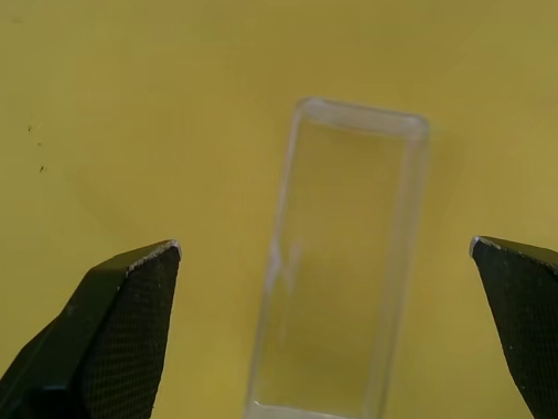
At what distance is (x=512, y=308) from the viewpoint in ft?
0.281

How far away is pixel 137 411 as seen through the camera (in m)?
0.075

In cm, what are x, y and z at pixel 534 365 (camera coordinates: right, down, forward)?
(4.7, 2.9, 7.8)

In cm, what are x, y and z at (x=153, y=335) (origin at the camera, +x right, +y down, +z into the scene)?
(-2.4, 2.4, 8.4)

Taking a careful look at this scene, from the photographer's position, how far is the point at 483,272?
0.099 metres

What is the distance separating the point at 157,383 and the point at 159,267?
0.076 feet

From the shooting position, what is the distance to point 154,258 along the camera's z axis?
8.8cm

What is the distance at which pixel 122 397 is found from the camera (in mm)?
68

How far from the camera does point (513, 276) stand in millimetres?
85

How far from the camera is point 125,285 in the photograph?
0.072 m

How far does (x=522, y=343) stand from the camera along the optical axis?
0.082 m

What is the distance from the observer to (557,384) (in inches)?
2.79

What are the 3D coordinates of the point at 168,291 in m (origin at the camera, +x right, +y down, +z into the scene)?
(-0.025, 0.018, 0.097)
